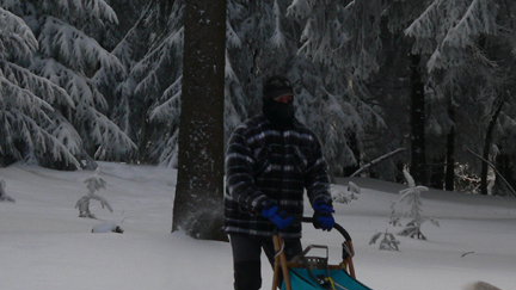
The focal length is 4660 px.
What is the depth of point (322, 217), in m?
29.43
